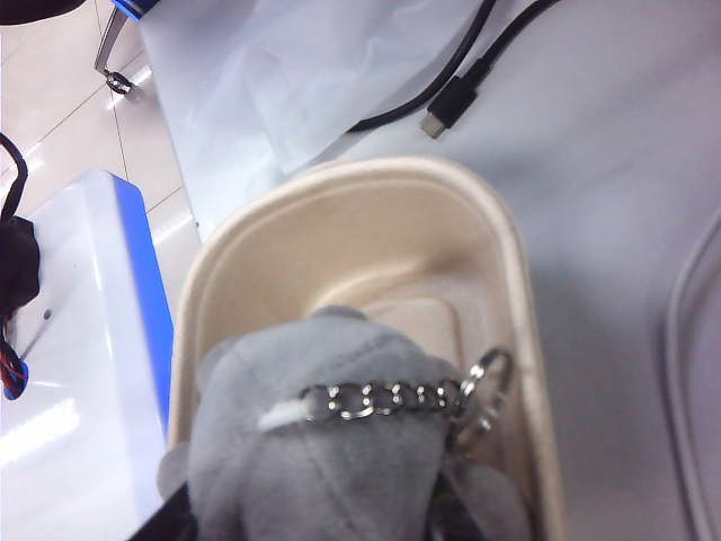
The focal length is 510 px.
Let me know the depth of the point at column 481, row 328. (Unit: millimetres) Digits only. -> 170
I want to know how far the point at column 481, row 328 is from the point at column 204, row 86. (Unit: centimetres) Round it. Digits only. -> 20
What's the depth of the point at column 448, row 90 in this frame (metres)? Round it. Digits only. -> 0.19
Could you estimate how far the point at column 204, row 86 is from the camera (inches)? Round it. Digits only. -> 11
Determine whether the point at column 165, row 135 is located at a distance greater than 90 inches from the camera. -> No.
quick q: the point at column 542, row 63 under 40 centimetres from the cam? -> Yes.
